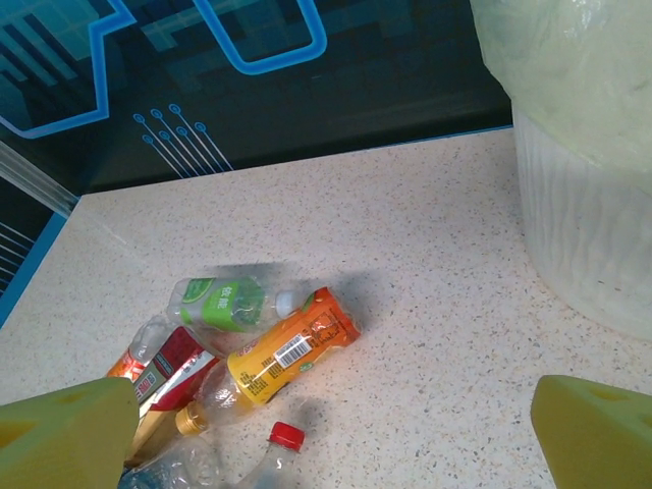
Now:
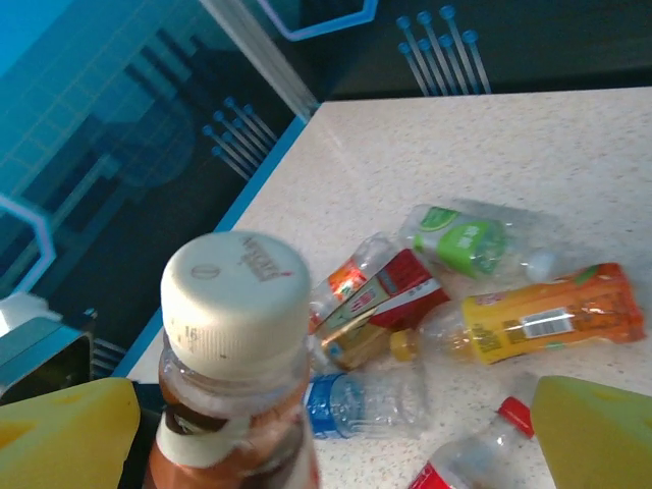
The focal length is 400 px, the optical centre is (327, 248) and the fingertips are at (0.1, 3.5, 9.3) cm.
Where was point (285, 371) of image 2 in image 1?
out of view
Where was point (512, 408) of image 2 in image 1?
[279, 430]
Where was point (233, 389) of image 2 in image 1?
out of view
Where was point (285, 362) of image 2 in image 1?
out of view
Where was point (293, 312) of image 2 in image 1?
out of view
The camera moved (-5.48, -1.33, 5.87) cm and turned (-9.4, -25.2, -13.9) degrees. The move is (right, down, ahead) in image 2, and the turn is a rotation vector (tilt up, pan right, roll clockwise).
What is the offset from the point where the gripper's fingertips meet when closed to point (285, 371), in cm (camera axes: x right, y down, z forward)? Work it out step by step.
In image 1: out of view, so can't triangulate
Estimated depth ≈ 9.3 cm
Right of the camera = (x − centre x) × depth ÷ focal length = (285 − 327) × 9.3 ÷ 400 = -1.0 cm
Down from the camera = (y − centre y) × depth ÷ focal length = (371 − 248) × 9.3 ÷ 400 = 2.9 cm
Offset = (right, down, depth) − fingertips = (-1.0, 2.9, 9.3) − (0.1, 3.5, 9.3) = (-1.1, -0.6, 0.0) cm
Would closing now pinch that exact spot? yes
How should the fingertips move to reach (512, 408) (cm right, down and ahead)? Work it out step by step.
In image 1: (279, 430)
Lens distortion: small
Without the rotation = (279, 430) rotated by (9.4, 25.2, 13.9) degrees = (421, 364)
Parallax in x = 421 − 512 = -91 px
Pixels from centre = 421 − 327 = 94 px
Depth = (focal length × move right − pixels from centre × move ahead) ÷ parallax = (400 × (-5.48) − 94 × 5.87) ÷ (-91) = (-2192 − 551.78) ÷ (-91) = -2743.78 ÷ (-91) = 30.2 cm
Right of the camera ≈ 14.1 cm
Down from the camera ≈ 12.1 cm
Offset = (right, down, depth) − fingertips = (14.1, 12.1, 30.2) − (0.1, 3.5, 9.3) = (14.0, 8.6, 20.9) cm
Would closing now pinch that exact spot? no
